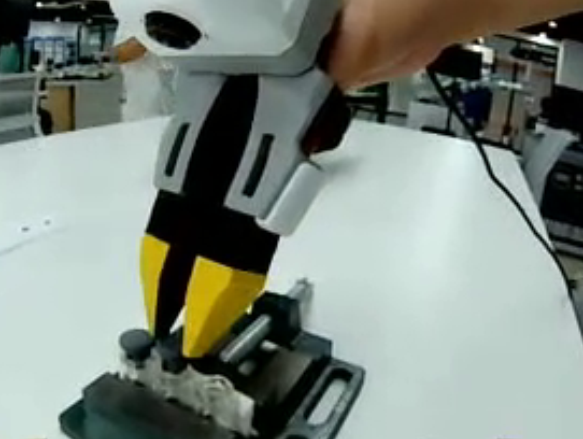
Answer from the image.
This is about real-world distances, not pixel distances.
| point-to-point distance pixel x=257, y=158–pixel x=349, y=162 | 95.3 centimeters. |
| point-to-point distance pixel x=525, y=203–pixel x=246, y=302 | 84.2 centimeters. |
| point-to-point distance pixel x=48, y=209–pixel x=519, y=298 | 62.2 centimeters. |
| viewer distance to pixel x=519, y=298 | 46.3 centimeters. |
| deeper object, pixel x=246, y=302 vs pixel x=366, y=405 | Pixel x=366, y=405. |
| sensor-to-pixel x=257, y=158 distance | 18.2 centimeters. |
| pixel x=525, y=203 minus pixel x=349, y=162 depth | -25.6 centimeters. |
